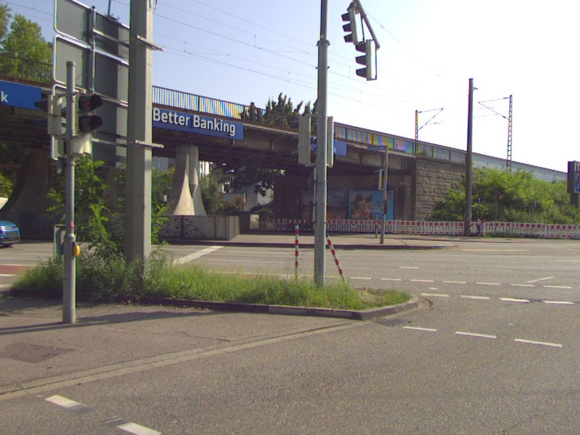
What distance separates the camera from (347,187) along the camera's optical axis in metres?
42.2

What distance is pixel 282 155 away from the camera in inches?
1361

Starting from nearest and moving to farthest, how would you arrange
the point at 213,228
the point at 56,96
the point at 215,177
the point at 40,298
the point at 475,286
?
the point at 56,96 → the point at 40,298 → the point at 475,286 → the point at 213,228 → the point at 215,177

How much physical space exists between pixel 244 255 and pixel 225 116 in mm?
14026

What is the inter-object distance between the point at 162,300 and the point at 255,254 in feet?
28.7

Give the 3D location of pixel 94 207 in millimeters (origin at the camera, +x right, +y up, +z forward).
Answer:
(-3146, 159, 7786)

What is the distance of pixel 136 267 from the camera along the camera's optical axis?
28.6 feet

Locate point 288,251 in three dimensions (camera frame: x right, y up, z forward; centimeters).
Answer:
(-7, -118, 1839)

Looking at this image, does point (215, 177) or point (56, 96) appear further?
point (215, 177)

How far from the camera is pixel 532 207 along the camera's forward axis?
42798 mm

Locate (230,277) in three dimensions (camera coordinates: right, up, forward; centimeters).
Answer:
(-106, -101, 868)

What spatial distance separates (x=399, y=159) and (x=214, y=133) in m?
20.4

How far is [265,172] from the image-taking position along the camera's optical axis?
182 ft

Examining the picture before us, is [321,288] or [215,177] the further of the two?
[215,177]

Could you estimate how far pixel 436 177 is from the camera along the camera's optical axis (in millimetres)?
44319

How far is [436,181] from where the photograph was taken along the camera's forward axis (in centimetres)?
4410

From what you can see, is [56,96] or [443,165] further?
[443,165]

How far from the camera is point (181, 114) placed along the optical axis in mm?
24816

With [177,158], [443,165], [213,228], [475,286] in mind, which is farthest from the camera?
[443,165]

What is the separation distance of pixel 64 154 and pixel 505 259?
1417cm

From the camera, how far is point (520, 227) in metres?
39.8

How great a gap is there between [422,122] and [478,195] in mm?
21137

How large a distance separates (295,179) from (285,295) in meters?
34.9
